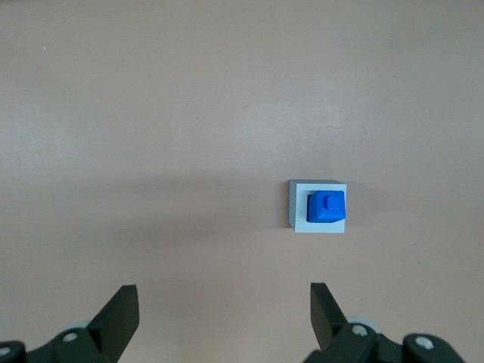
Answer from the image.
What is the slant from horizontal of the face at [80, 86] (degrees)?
0°
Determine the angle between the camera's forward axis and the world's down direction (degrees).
6°
